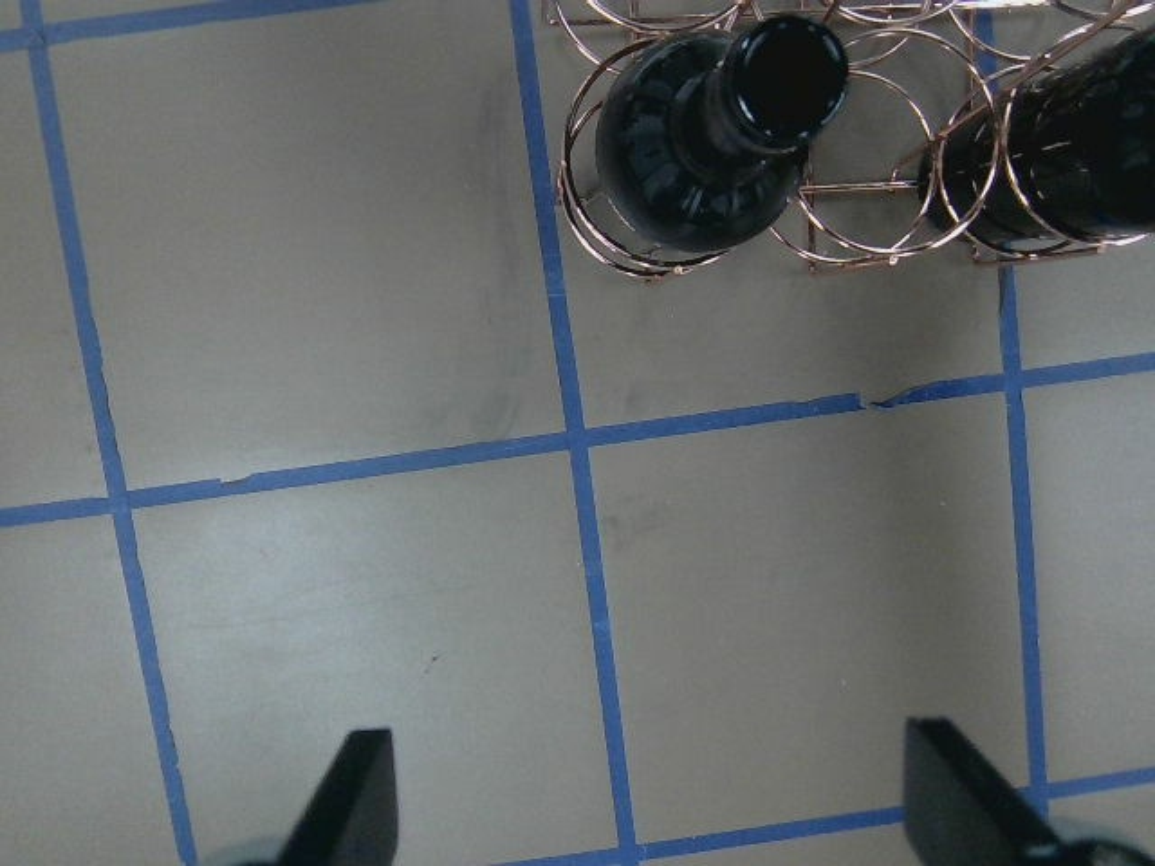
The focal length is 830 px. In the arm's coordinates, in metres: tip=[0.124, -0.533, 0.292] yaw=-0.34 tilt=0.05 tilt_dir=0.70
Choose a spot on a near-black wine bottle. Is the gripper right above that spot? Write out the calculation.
Near-black wine bottle: at (711, 118)
Going straight down, the gripper lands at: (593, 513)
Offset right in the image ≈ 0.024 m
Offset up in the image ≈ 0.135 m
Image right, in the arm's axes = (cos(yaw), sin(yaw)) = (cos(-0.34), sin(-0.34)) = (0.943, -0.333)
Image up, in the arm's axes = (-sin(yaw), cos(yaw)) = (0.333, 0.943)
Move = offset right × image right + offset up × image up = 0.024 × (0.943, -0.333) + 0.135 × (0.333, 0.943) = (0.068, 0.119) m
Target = tip + move = (0.124, -0.533) + (0.068, 0.119) = (0.192, -0.414) m
Length of the move = √(0.068² + 0.119²) = 0.137 m
Lined up (within 0.02 m)? 0.137 ≥ 0.02, so no
